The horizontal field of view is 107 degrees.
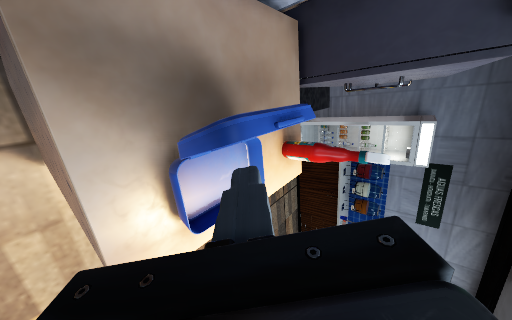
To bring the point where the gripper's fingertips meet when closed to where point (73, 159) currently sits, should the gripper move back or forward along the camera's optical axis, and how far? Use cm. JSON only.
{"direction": "forward", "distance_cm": 7.6}

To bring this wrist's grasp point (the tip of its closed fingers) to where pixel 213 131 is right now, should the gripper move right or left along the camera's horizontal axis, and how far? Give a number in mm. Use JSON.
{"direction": "left", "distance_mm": 38}

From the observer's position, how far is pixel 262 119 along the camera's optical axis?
0.220 metres

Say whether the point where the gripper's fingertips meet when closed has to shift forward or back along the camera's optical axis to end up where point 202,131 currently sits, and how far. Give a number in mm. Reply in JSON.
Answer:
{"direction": "forward", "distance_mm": 65}

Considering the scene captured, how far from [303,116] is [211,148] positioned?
0.144m

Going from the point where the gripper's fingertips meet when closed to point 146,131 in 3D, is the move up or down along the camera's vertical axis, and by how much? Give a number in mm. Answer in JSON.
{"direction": "up", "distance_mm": 57}

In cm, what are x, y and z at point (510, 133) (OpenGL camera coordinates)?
(316.3, 32.9, -237.0)

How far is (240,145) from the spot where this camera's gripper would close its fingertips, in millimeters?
293

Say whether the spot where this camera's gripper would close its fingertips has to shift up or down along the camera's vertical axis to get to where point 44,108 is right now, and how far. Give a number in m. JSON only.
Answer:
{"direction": "up", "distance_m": 0.070}

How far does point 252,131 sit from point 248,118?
15mm

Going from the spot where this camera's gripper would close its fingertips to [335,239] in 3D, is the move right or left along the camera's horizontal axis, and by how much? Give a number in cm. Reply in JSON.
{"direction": "right", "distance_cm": 3.1}

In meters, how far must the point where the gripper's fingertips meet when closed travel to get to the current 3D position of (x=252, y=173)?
0.019

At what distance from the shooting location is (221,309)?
47mm

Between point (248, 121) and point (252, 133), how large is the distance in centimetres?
1.3

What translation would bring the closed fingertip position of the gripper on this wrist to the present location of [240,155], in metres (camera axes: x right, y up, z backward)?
(-0.029, 0.025, -0.291)

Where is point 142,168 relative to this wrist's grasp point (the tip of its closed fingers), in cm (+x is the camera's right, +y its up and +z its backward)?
(-16.5, 0.1, -13.6)

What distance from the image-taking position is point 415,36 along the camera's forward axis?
0.438 metres

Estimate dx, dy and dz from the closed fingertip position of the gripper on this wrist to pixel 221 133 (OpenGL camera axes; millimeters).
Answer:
(-29, 41, -44)

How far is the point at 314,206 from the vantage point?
3746 mm

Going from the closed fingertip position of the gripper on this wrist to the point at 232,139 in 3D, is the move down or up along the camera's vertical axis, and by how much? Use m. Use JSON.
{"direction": "up", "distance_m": 0.035}
